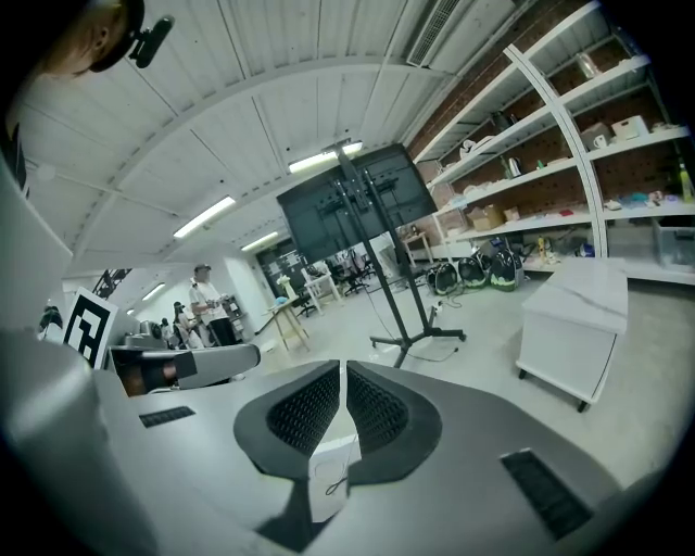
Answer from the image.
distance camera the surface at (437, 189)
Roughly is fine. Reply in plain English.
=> In this image, the depth of the surface at (437, 189) is roughly 2.63 m.
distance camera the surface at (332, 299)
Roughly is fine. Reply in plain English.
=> In this image, the depth of the surface at (332, 299) is roughly 4.44 m.
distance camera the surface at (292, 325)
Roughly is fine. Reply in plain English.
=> In this image, the depth of the surface at (292, 325) is roughly 2.16 m.
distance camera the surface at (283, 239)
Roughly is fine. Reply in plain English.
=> In this image, the depth of the surface at (283, 239) is roughly 4.79 m.
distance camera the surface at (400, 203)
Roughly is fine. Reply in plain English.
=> In this image, the depth of the surface at (400, 203) is roughly 1.20 m.
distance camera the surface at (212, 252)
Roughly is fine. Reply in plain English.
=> In this image, the depth of the surface at (212, 252) is roughly 3.89 m.
